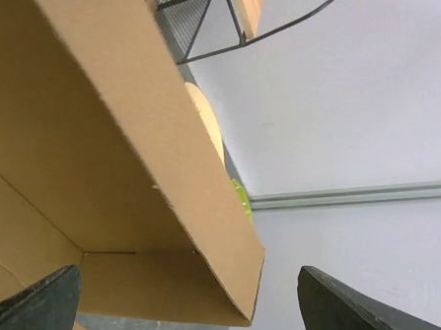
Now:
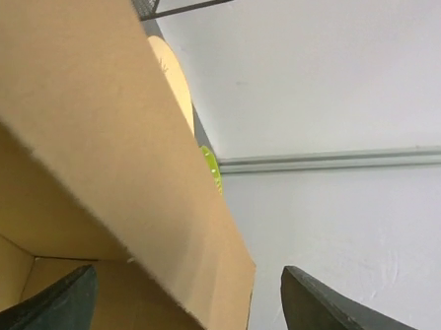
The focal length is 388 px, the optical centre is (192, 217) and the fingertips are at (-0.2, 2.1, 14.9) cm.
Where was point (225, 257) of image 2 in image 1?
[233, 227]
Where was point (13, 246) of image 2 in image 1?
[68, 241]
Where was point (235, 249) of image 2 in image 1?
[244, 227]
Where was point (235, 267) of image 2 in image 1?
[244, 241]
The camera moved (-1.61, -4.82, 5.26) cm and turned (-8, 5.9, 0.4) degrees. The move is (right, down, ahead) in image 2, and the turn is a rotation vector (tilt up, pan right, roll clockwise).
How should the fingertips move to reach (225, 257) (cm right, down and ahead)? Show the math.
Same point in image 1: (233, 227)
Lens distortion: small
Without the rotation = (233, 227) rotated by (8, -5.9, -0.4) degrees = (193, 173)
Disparity in y = 173 - 257 = -84 px
Pixels from centre = 173 - 217 = -44 px
Depth = (focal length * move down - pixels from centre * move ahead) / disparity = (388 * (-4.82) - (-44) * 5.26) / (-84) = (-1870.16 - (-231.44)) / (-84) = -1638.72 / (-84) = 19.5 cm
Right of the camera = (x - centre x) * depth / focal length = (225 - 192) * 19.5 / 388 = 1.7 cm
Down from the camera = (y - centre y) * depth / focal length = (257 - 217) * 19.5 / 388 = 2.0 cm
Offset = (right, down, depth) - fingertips = (1.7, 2.0, 19.5) - (-0.2, 2.1, 14.9) = (1.9, -0.1, 4.6) cm
Between the fingers? no
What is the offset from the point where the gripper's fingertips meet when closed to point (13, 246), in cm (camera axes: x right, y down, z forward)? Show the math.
Same point in image 1: (68, 241)
Lens distortion: small
Without the rotation = (68, 241) rotated by (8, -5.9, -0.4) degrees = (22, 188)
Disparity in y = 188 - 246 = -58 px
Pixels from centre = 188 - 217 = -29 px
Depth = (focal length * move down - pixels from centre * move ahead) / disparity = (388 * (-4.82) - (-29) * 5.26) / (-58) = (-1870.16 - (-152.54)) / (-58) = -1717.62 / (-58) = 29.6 cm
Right of the camera ≈ -13.9 cm
Down from the camera ≈ 2.2 cm
Offset = (right, down, depth) - fingertips = (-13.9, 2.2, 29.6) - (-0.2, 2.1, 14.9) = (-13.7, 0.1, 14.7) cm
Between the fingers? no
